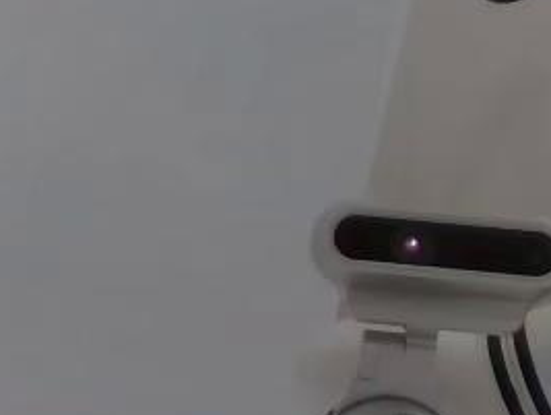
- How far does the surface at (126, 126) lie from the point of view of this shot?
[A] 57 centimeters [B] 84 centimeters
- B
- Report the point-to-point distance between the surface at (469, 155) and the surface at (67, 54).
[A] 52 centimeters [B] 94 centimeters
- B
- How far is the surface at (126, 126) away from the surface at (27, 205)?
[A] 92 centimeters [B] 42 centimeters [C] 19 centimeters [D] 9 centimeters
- D
